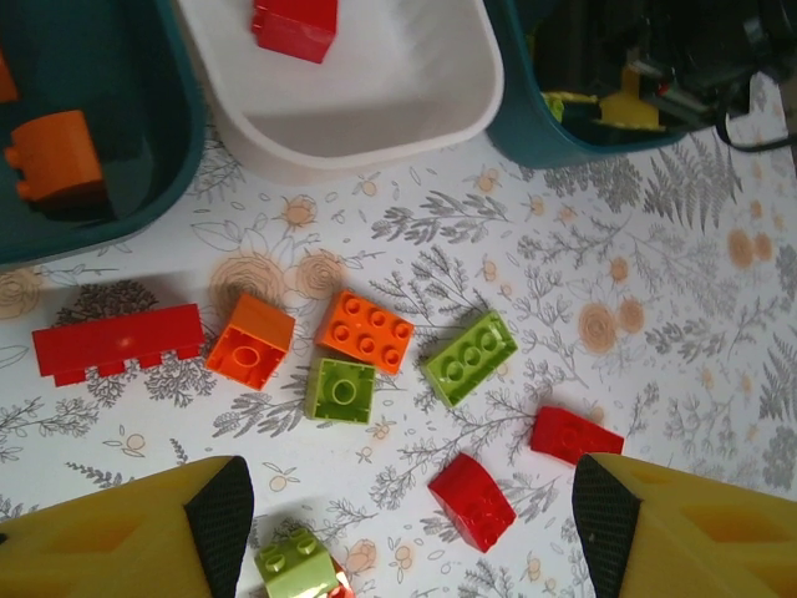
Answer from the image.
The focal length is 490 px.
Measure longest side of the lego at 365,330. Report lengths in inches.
2.0 in
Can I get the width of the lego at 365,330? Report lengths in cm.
3.2 cm
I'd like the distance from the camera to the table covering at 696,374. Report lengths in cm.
42.0 cm
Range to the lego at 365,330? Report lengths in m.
0.269 m
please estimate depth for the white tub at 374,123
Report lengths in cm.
30.6 cm
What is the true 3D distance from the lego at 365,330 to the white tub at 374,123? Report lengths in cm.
13.4 cm
